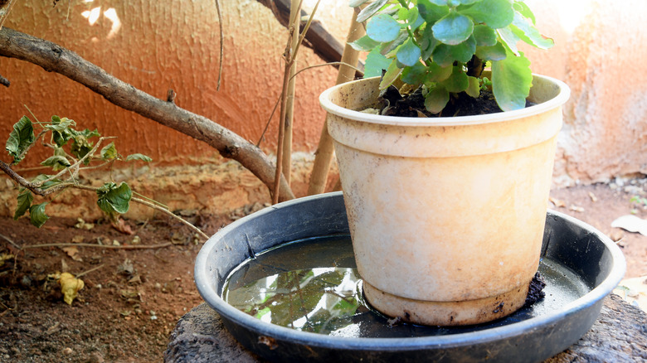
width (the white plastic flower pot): 0.222m
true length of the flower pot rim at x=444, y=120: 0.193m
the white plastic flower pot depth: 0.699m
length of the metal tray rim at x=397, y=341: 0.316m
